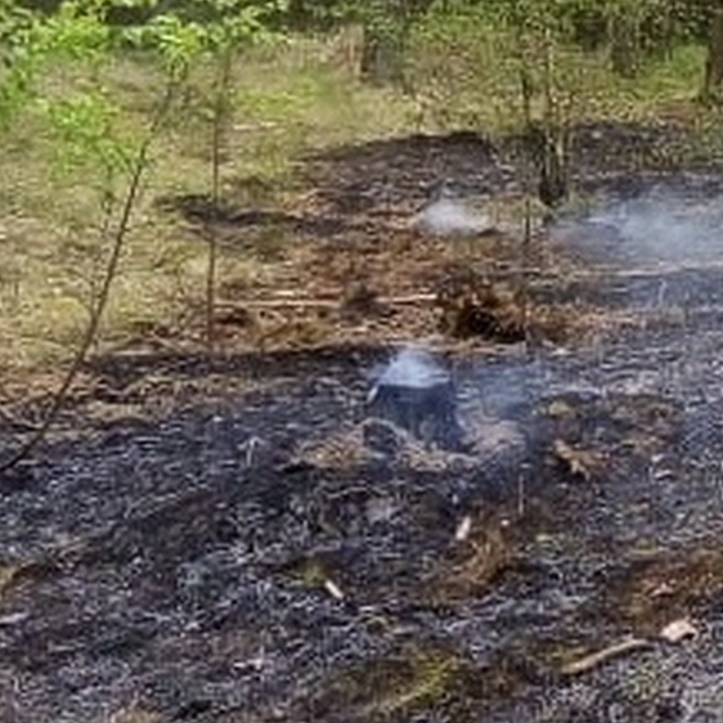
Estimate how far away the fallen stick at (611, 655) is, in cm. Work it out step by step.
Edge pixels: (560, 673), (649, 639)
Physical span ~ 18.1 cm
Apparent span = sqrt((649 - 560)**2 + (673 - 639)**2) = 95 px
Focal length ~ 1910 px
Distance from the camera = focal length * physical span / apparent span = 1910 * 18.1 / 95 = 363.9 cm
